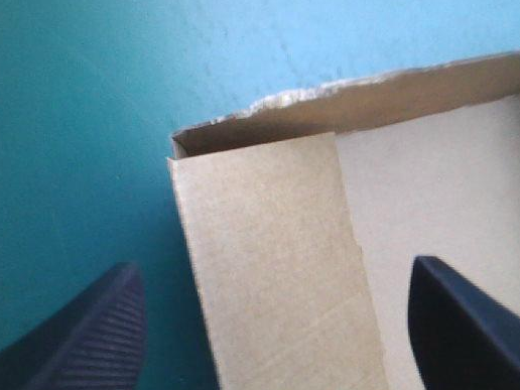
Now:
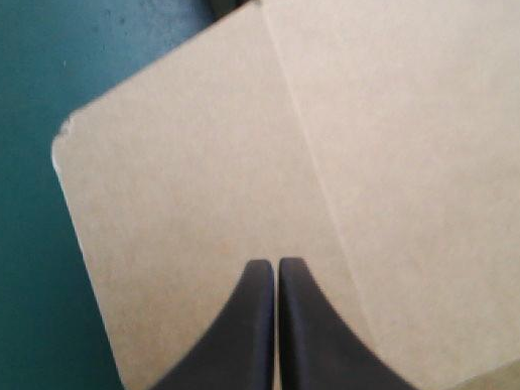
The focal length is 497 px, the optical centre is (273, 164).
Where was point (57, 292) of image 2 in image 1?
out of view
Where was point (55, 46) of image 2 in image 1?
out of view
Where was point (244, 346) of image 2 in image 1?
on the gripper
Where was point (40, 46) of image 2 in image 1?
out of view
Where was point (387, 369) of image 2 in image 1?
on the gripper
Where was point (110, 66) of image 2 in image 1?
out of view
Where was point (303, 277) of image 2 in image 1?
on the gripper
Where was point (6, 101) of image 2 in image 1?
out of view
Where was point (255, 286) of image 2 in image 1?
on the gripper
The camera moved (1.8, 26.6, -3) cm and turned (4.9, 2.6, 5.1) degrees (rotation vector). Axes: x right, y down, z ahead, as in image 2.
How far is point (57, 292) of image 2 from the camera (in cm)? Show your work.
Match in image 1: out of view, so can't triangulate
Estimated depth: about 26.3 cm
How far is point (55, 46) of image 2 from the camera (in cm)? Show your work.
Match in image 1: out of view, so can't triangulate
Estimated depth: about 28.5 cm
